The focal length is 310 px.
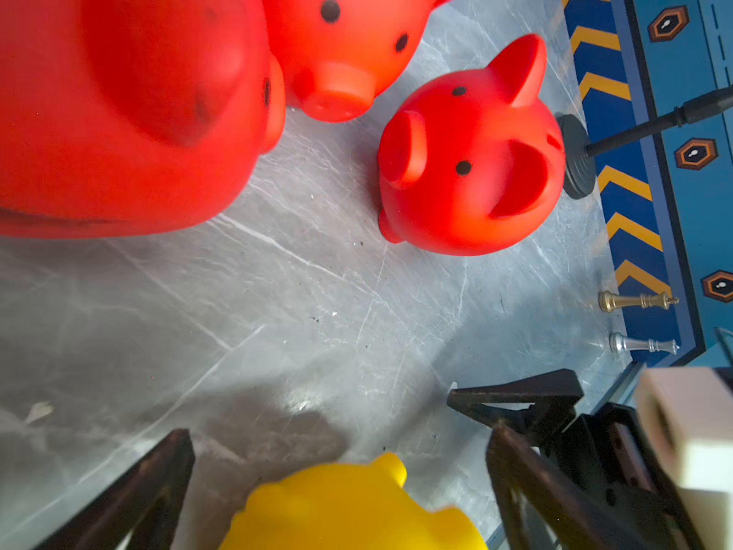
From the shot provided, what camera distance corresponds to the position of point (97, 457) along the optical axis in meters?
0.12

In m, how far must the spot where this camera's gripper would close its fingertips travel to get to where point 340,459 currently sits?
0.11

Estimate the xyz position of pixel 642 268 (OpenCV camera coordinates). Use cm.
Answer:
(48.9, -1.2, 58.9)

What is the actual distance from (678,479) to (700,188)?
1.989ft

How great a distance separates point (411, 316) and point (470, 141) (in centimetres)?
12.3

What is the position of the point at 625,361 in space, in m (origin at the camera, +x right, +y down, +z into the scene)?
(0.416, 0.131, 0.536)

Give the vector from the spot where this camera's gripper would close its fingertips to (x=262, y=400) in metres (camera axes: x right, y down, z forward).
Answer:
(-0.048, 0.013, 0.064)

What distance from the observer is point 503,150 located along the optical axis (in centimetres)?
15.3

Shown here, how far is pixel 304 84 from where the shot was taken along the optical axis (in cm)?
13.3

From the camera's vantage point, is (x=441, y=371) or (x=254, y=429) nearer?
(x=254, y=429)

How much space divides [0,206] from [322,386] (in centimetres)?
15.3

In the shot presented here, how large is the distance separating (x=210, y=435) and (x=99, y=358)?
0.190 feet

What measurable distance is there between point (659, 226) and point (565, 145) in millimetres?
278

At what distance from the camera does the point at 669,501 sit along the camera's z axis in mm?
164

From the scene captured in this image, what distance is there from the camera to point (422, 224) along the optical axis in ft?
0.59

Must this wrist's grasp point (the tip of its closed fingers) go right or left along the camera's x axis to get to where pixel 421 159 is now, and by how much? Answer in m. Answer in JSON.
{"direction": "right", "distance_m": 0.035}

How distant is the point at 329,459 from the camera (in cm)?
18.2

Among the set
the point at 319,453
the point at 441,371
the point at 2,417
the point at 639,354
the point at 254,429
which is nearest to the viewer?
the point at 2,417

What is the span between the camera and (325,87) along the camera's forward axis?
0.13 meters

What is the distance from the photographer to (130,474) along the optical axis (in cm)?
6.8

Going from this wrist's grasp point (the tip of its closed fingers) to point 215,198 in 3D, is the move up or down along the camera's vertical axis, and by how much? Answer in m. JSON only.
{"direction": "up", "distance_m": 0.072}

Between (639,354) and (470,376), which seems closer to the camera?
(470,376)

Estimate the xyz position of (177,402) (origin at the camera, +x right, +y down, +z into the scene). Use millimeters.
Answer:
(-87, 55, 135)

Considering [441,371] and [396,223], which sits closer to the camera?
[396,223]

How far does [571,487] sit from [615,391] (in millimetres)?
545

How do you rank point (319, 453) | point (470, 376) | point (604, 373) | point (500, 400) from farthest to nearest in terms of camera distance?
point (604, 373) → point (470, 376) → point (500, 400) → point (319, 453)

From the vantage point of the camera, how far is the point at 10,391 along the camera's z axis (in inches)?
4.02
